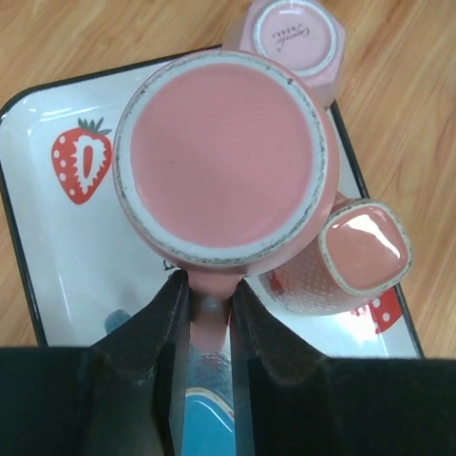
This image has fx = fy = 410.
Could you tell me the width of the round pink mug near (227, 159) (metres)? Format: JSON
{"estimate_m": 0.058}

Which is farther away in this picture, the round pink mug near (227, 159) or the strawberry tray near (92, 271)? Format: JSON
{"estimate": "strawberry tray"}

